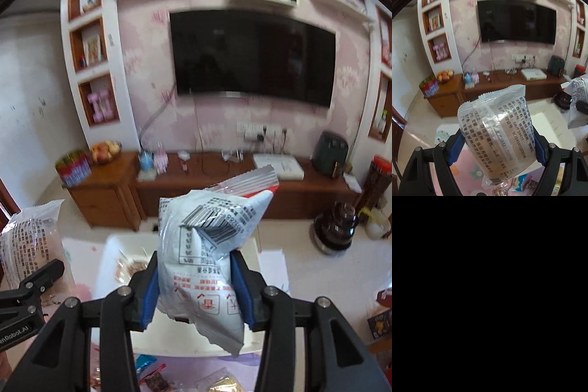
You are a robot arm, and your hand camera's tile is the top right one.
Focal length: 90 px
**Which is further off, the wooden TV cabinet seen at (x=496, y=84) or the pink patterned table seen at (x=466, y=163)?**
wooden TV cabinet

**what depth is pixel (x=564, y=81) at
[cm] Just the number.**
107.4

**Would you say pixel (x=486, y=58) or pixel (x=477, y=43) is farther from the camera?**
pixel (x=486, y=58)

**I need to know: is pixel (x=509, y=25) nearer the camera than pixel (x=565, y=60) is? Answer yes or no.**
yes

